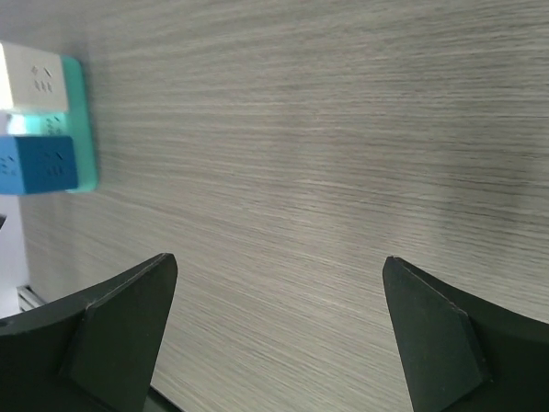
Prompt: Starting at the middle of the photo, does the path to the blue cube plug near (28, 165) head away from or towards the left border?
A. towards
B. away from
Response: A. towards

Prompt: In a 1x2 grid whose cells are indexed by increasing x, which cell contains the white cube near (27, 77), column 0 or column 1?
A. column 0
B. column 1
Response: A. column 0

